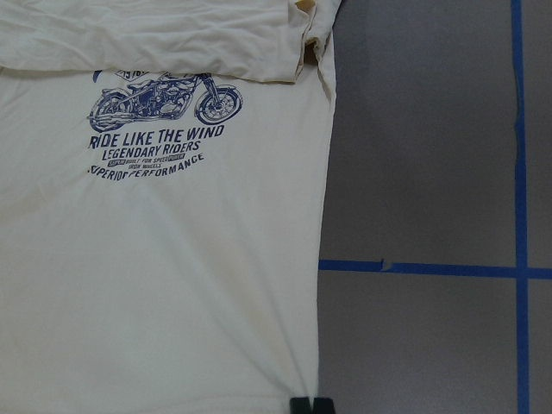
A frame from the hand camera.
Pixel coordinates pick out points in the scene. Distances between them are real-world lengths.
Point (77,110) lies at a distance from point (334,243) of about 32.5 centimetres.
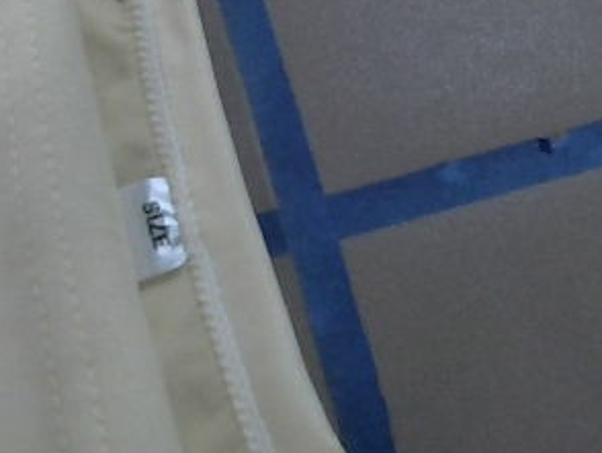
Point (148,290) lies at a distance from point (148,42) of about 5.5 centimetres.
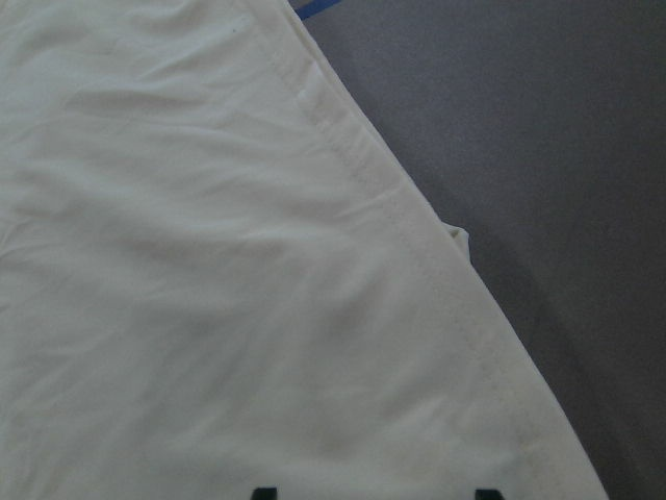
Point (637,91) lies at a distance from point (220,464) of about 24.7 centimetres.
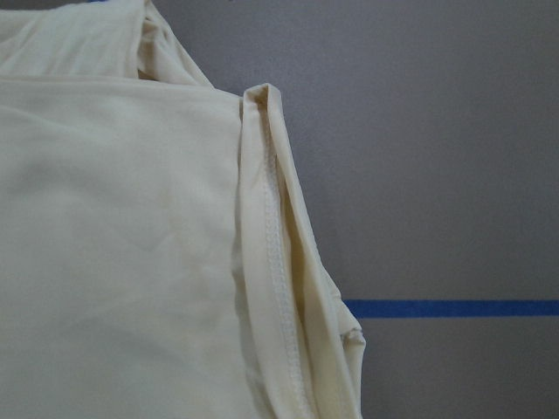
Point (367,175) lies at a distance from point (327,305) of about 8.7 centimetres.
